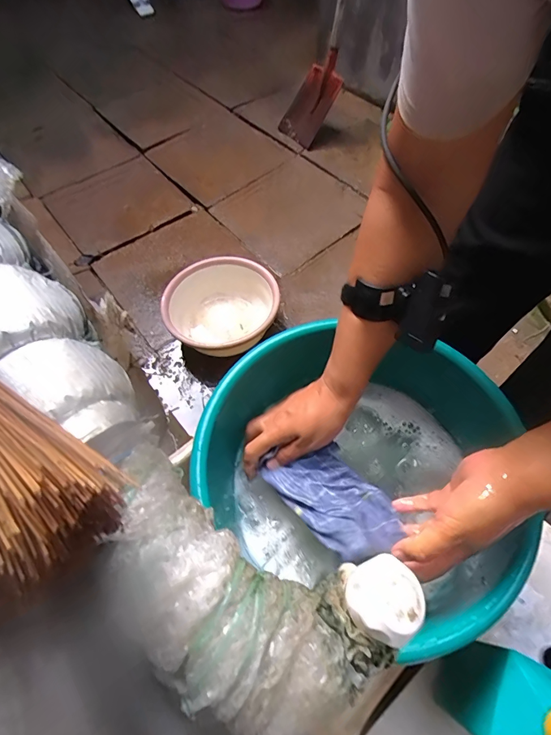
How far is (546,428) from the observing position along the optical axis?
0.307 metres

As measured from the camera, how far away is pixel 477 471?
1.068ft

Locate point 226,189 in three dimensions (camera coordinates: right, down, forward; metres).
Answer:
(-0.213, -0.764, 1.664)

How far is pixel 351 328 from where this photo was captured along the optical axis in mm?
399

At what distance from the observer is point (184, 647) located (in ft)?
0.688

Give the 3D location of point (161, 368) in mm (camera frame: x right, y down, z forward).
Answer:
(-346, 4, 1175)

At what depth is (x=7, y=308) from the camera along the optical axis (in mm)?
274

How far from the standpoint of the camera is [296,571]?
449 mm

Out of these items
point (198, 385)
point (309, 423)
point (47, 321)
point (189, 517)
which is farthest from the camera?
point (198, 385)

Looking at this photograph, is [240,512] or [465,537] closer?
[465,537]

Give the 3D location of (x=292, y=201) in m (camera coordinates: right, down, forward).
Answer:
(0.072, -0.692, 1.621)

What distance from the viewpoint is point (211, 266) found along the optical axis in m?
1.269

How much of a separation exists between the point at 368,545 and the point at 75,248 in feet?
4.935

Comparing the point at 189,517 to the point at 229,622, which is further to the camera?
the point at 189,517

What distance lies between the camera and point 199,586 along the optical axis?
0.718ft

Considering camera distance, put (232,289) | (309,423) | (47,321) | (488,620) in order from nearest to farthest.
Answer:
1. (47,321)
2. (488,620)
3. (309,423)
4. (232,289)

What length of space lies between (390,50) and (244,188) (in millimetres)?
985

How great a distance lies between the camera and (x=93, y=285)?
1.497 metres

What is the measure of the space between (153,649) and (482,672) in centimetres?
33.2

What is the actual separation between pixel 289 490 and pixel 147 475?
222mm

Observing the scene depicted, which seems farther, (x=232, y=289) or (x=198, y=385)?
(x=232, y=289)

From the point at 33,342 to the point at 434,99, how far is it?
32.3cm

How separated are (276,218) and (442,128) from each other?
4.525 feet
